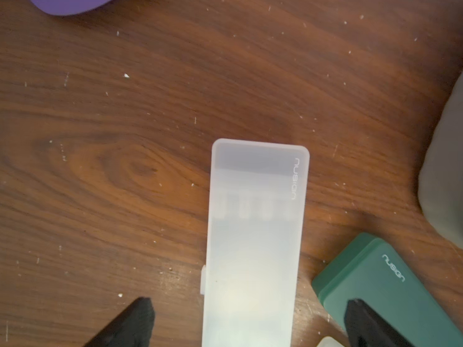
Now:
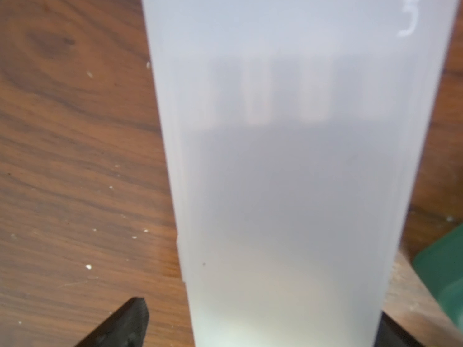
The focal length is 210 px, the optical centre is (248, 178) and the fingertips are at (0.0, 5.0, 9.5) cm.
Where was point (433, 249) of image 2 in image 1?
[318, 277]
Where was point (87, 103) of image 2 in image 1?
[154, 197]
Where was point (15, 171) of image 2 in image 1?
[90, 229]
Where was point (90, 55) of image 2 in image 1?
[163, 177]
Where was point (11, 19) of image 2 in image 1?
[124, 156]
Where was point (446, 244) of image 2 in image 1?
[323, 273]
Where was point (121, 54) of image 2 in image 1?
[180, 179]
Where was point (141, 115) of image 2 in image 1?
[184, 206]
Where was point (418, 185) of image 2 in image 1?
[310, 245]
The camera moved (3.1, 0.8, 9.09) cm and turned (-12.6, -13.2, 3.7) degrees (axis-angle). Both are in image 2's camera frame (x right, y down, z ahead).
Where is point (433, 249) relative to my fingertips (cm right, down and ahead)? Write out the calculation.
In image 1: (318, 277)
Lens distortion: small
Corrected for the turn = (318, 277) rotated by (12.6, 13.2, -3.7) degrees = (375, 226)
Shift in x = 375 - 433 = -58 px
Pixels from centre = 375 - 248 = 127 px
Depth = (focal length × move right - pixels from centre × move ahead) / shift = (210 × 3.1 - 127 × 9.09) / (-58) = (651 - 1154.43) / (-58) = -503.43 / (-58) = 8.7 cm
Right of the camera ≈ 7.7 cm
Down from the camera ≈ 2.7 cm
From the fingertips = (right, down, depth) - fingertips = (7.7, 2.7, 8.7) - (0.0, 5.0, 9.5) = (7.7, -2.3, -0.8) cm
Between the fingers? no
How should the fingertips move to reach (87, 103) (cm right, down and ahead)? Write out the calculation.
In image 1: (154, 197)
Lens distortion: small
Corrected for the turn = (154, 197) rotated by (12.6, 13.2, -3.7) degrees = (207, 155)
Shift in x = 207 - 87 = 120 px
Pixels from centre = 207 - 248 = -41 px
Depth = (focal length × move right - pixels from centre × move ahead) / shift = (210 × 3.1 - (-41) × 9.09) / 120 = (651 - (-372.69)) / 120 = 1023.69 / 120 = 8.5 cm
Right of the camera ≈ -6.6 cm
Down from the camera ≈ -2.9 cm
From the fingertips = (right, down, depth) - fingertips = (-6.6, -2.9, 8.5) - (0.0, 5.0, 9.5) = (-6.6, -7.9, -1.0) cm
Between the fingers? no
